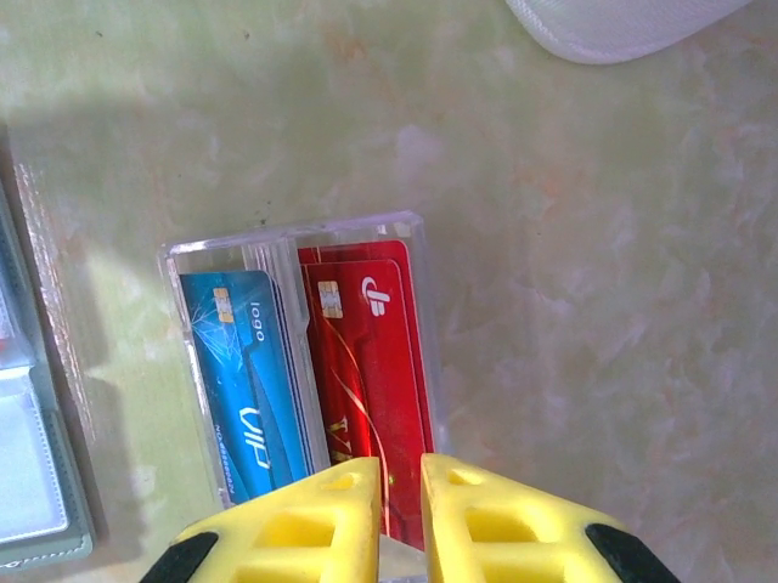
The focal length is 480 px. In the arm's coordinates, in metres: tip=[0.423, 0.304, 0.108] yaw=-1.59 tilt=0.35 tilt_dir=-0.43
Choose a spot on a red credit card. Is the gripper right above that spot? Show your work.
Red credit card: pixel (362, 333)
Where the gripper would land: (382, 416)
Error right in the image ≈ -0.004 m
Error up in the image ≈ 0.022 m
Image right, in the arm's axes = (cos(yaw), sin(yaw)) = (cos(-1.59), sin(-1.59)) = (-0.019, -1.000)
Image up, in the arm's axes = (-sin(yaw), cos(yaw)) = (1.000, -0.019)
Move = error right × image right + error up × image up = -0.004 × (-0.019, -1.000) + 0.022 × (1.000, -0.019) = (0.022, 0.004) m
Target = tip + move = (0.423, 0.304) + (0.022, 0.004) = (0.445, 0.308) m
Distance to move = √(0.022² + 0.004²) = 0.022 m
Lined up (within 0.02 m)? 0.022 ≥ 0.02, so no
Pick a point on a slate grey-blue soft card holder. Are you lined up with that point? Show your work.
Slate grey-blue soft card holder: pixel (44, 515)
Where the gripper would land: (382, 416)
Error right in the image ≈ -0.119 m
Error up in the image ≈ -0.050 m
Image right, in the arm's axes = (cos(yaw), sin(yaw)) = (cos(-1.59), sin(-1.59)) = (-0.019, -1.000)
Image up, in the arm's axes = (-sin(yaw), cos(yaw)) = (1.000, -0.019)
Move = error right × image right + error up × image up = -0.119 × (-0.019, -1.000) + (-0.050) × (1.000, -0.019) = (-0.048, 0.120) m
Target = tip + move = (0.423, 0.304) + (-0.048, 0.120) = (0.375, 0.424) m
Distance to move = √((-0.048)² + 0.120²) = 0.129 m
Lined up (within 0.02 m)? 0.129 ≥ 0.02, so no
